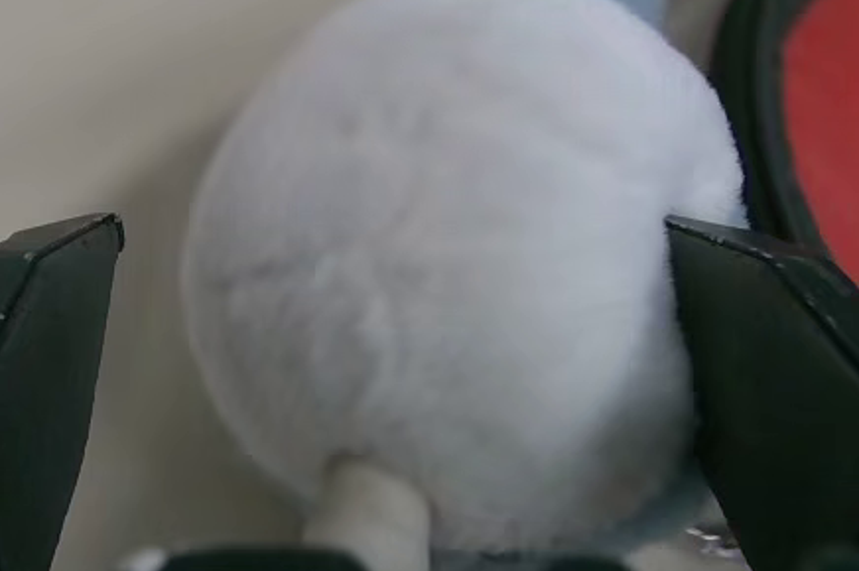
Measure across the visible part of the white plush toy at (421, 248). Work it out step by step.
True size: about 5.8 cm
Endpoints: (186, 231), (669, 266)
Size in the image = sqrt((669 - 186)^2 + (266 - 231)^2) = 484 px
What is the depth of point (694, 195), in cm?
9.8
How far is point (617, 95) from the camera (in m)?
0.090
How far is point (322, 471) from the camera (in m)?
0.083
